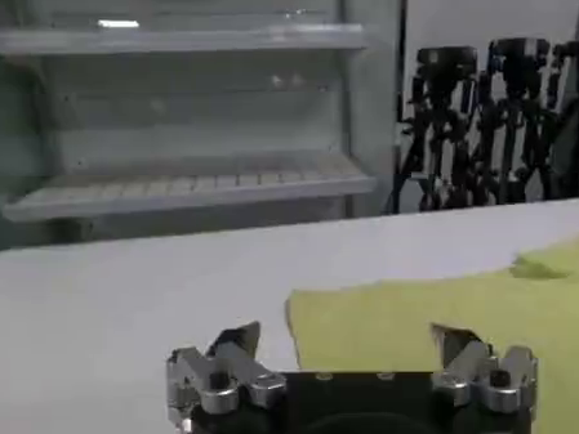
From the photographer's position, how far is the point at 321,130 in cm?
143.4

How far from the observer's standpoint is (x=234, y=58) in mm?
1340

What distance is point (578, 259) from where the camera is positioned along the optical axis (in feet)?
1.63

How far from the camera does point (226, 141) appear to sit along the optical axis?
1410 millimetres

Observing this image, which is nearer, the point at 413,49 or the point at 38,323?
the point at 38,323

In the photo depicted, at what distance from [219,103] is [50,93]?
484 millimetres

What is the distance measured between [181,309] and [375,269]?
0.23 m

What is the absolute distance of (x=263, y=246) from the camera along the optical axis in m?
0.58

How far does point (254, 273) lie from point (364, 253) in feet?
0.48

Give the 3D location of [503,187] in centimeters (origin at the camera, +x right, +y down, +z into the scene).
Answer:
(67.3, -9.3, 129.0)

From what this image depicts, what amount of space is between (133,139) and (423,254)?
110.0 cm

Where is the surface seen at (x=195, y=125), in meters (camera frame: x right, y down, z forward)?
(-0.294, -0.289, 1.382)

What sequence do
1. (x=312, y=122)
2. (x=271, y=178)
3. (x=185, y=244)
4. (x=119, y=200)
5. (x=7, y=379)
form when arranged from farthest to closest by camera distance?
(x=312, y=122) > (x=271, y=178) > (x=119, y=200) > (x=185, y=244) > (x=7, y=379)

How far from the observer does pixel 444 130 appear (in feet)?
3.92

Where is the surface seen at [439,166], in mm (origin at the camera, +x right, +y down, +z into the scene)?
(437, -146, 1214)

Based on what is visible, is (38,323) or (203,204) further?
(203,204)

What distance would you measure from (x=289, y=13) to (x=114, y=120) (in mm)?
635

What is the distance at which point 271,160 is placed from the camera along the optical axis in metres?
1.35

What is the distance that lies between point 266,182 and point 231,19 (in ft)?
1.82

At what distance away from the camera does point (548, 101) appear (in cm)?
147.4

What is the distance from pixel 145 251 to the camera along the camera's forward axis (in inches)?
23.11

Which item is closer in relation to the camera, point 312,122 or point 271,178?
point 271,178

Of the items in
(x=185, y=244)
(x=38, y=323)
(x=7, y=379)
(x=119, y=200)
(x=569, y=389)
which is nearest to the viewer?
(x=569, y=389)
